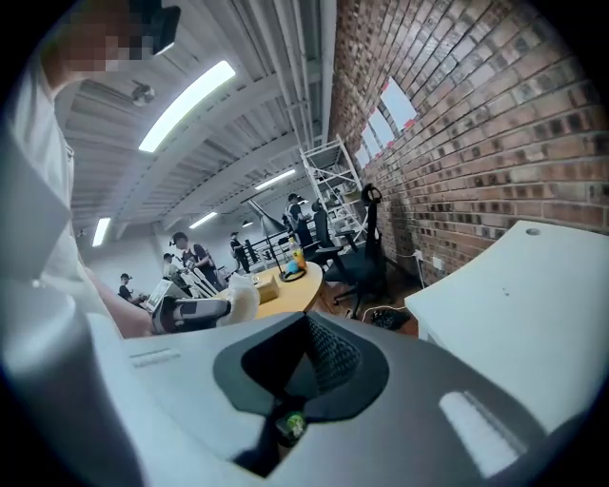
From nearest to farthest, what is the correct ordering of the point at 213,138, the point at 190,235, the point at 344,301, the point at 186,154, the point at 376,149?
the point at 376,149, the point at 344,301, the point at 186,154, the point at 213,138, the point at 190,235

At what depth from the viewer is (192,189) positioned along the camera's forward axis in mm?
3341

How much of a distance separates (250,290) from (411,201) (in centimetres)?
127.0

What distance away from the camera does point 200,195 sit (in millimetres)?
3403

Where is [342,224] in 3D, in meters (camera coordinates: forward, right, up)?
(2.177, 0.571, 0.273)

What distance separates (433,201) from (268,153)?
3411 millimetres

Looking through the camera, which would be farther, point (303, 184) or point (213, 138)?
point (303, 184)

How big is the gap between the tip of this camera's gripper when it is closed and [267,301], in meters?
0.591

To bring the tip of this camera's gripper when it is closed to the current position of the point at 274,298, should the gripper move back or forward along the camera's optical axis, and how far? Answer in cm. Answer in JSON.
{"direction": "forward", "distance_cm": 52.9}

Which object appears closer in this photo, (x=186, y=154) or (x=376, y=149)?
(x=376, y=149)

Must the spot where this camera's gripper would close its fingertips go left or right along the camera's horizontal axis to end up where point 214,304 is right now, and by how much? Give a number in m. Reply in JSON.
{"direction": "left", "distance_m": 0.127}

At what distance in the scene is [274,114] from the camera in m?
2.121

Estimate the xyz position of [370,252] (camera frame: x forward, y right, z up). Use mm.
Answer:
(1112, 535, -90)

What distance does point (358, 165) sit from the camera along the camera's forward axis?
5.724ft

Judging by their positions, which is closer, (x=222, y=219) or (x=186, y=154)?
(x=186, y=154)

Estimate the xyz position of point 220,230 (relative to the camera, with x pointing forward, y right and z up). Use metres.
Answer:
(4.401, -2.853, 0.365)

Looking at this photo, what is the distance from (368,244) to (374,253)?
10.7cm

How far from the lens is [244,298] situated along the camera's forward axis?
206 millimetres

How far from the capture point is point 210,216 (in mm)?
4316

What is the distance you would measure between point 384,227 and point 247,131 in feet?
9.826

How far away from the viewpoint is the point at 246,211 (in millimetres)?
4447

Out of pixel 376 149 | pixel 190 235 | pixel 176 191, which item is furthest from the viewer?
pixel 190 235

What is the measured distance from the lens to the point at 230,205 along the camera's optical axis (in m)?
4.382

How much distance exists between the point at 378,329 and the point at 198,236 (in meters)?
5.687

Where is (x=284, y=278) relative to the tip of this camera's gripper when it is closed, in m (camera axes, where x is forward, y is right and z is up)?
(0.716, -0.118, -0.163)

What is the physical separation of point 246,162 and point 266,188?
133.6 cm

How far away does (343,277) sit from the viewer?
1.209 metres
